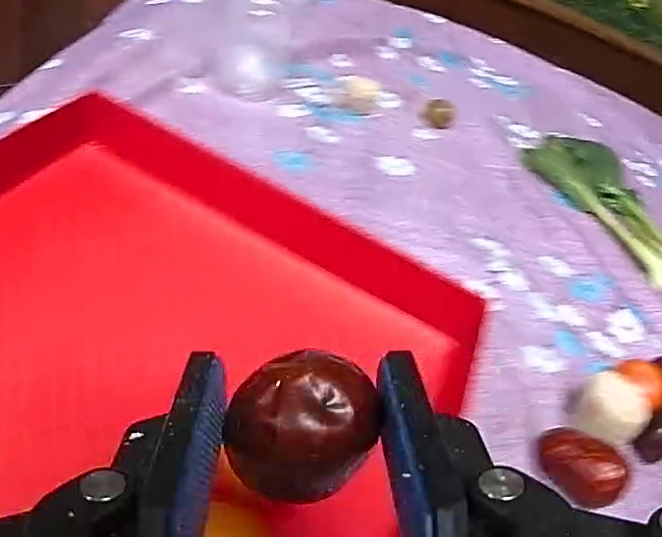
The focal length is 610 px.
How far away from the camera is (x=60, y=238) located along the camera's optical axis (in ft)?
0.84

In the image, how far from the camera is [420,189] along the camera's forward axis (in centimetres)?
40.3

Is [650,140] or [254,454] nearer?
[254,454]

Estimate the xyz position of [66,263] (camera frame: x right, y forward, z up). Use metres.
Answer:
(-0.116, 0.247, 0.001)

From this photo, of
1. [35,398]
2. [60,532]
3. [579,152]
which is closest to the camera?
[60,532]

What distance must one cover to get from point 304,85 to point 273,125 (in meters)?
0.08

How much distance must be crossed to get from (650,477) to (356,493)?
0.16 m

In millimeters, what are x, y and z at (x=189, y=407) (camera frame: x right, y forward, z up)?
(-23, 96, -23)

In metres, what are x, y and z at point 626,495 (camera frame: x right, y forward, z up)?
(0.143, 0.255, -0.113)

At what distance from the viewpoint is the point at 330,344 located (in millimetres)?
271

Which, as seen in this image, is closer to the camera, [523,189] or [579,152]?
[523,189]

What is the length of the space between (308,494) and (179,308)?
15.6 cm

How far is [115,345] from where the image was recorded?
0.749 ft

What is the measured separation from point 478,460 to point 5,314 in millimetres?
200

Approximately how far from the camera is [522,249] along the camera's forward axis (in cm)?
38.6

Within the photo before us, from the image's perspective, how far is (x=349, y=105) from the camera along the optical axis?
1.502ft

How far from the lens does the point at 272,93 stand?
0.44 meters

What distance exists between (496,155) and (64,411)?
1.293ft

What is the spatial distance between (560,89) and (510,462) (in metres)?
0.56

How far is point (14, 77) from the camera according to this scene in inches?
55.05

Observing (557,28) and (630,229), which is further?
(557,28)

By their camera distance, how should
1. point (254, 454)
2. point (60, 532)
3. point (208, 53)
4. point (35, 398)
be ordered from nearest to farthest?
1. point (60, 532)
2. point (254, 454)
3. point (35, 398)
4. point (208, 53)

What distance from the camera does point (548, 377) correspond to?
11.89 inches
